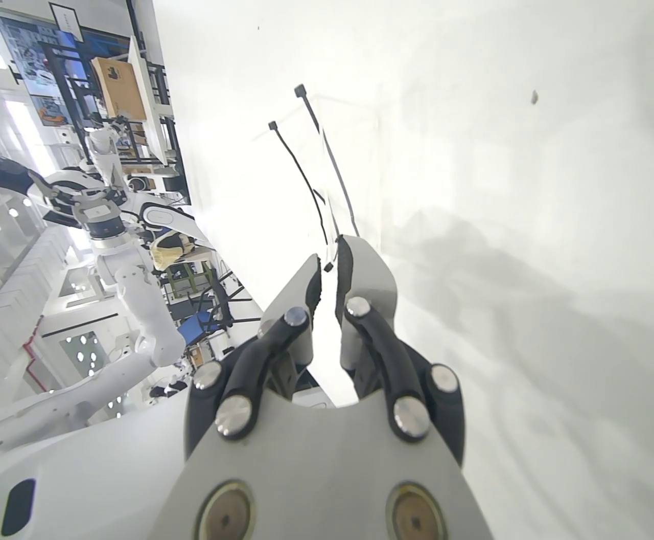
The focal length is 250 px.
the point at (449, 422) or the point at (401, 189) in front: point at (449, 422)
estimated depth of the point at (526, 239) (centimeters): 9.3
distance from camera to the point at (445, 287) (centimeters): 12.4
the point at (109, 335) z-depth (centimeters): 440.3
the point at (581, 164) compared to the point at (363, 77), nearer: point at (581, 164)
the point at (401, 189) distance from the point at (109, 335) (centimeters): 634.8
